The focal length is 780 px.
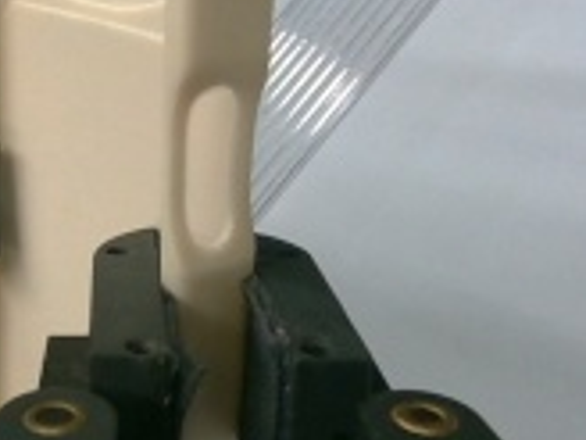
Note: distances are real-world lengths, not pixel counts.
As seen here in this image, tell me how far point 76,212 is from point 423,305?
166 millimetres

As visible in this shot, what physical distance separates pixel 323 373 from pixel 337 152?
0.850 ft

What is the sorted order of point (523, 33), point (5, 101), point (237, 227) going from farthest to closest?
point (523, 33) > point (5, 101) > point (237, 227)

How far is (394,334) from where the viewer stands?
257mm

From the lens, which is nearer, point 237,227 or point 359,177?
point 237,227

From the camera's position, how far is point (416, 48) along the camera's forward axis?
0.339 m

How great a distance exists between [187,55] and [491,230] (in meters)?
0.203

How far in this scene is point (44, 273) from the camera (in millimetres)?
126

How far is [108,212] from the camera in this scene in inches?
4.13

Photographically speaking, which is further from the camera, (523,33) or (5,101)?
(523,33)

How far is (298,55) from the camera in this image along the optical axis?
1.259 ft

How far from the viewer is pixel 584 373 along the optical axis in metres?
0.219

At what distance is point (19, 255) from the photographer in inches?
5.28

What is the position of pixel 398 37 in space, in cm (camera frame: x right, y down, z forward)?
(4.2, -7.7, 34.8)

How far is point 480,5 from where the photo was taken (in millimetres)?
333

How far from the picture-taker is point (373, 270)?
0.912ft

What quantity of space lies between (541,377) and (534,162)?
7.7 centimetres

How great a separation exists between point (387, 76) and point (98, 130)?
24.8 centimetres

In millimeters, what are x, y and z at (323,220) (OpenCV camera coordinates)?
(10, 0, 307)

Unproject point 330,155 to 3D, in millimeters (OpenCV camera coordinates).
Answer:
(14, -26, 328)

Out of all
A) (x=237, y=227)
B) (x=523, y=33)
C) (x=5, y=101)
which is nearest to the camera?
(x=237, y=227)

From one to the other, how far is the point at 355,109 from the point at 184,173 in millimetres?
263
